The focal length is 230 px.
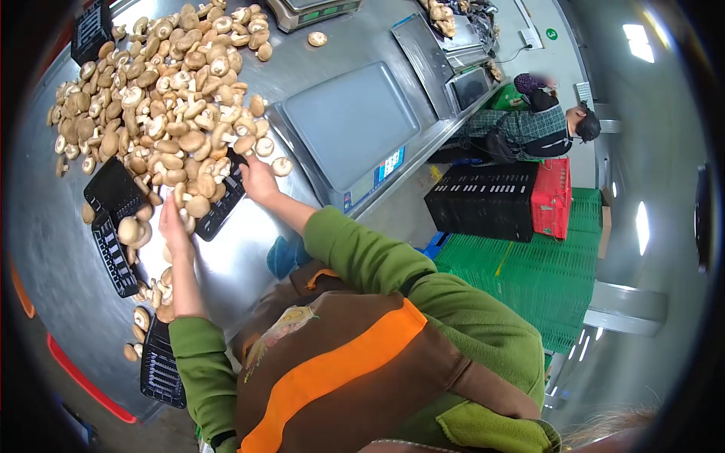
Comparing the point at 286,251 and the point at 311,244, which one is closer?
the point at 311,244

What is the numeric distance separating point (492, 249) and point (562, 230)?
0.599 meters

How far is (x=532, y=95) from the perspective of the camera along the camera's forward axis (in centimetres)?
85.7

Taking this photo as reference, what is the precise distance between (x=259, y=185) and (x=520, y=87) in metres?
1.305

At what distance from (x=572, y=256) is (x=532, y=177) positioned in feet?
2.202

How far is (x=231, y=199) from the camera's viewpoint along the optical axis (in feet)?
1.478

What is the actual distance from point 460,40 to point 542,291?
5.040 feet

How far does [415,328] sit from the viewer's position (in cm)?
17.9

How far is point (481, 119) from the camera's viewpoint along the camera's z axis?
1.177 metres

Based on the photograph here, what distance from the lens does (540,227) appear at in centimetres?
135.4

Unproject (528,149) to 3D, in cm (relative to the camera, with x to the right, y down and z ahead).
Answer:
(94.5, -39.5, 101.1)

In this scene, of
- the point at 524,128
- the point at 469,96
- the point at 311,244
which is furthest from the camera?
the point at 469,96

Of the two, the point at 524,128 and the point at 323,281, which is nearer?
the point at 323,281

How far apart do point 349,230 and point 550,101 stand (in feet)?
4.231

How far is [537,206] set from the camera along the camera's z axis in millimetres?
1248

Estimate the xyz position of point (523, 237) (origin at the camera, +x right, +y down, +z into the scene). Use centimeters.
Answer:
(123.7, 13.8, 144.2)

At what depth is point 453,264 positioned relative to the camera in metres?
1.690

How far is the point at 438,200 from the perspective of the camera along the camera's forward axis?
1.829 m

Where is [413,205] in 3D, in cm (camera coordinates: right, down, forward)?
(42.2, -11.4, 182.4)

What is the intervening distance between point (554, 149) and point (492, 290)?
106.7 cm

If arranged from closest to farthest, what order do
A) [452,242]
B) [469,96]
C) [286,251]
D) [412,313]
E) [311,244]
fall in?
1. [412,313]
2. [311,244]
3. [286,251]
4. [469,96]
5. [452,242]

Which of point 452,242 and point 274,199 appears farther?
point 452,242

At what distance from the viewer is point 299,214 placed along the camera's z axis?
406mm
